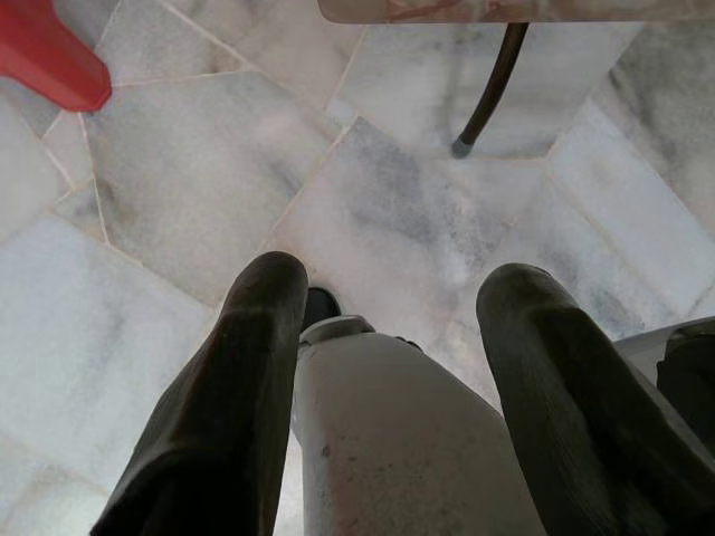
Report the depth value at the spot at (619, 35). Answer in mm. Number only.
678
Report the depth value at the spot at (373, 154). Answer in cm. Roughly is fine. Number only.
64
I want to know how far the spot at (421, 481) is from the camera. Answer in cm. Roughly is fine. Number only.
10
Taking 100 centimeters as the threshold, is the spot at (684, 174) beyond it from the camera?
no
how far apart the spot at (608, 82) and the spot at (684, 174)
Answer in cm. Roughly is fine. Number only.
18
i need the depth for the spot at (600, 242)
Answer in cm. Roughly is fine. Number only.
67
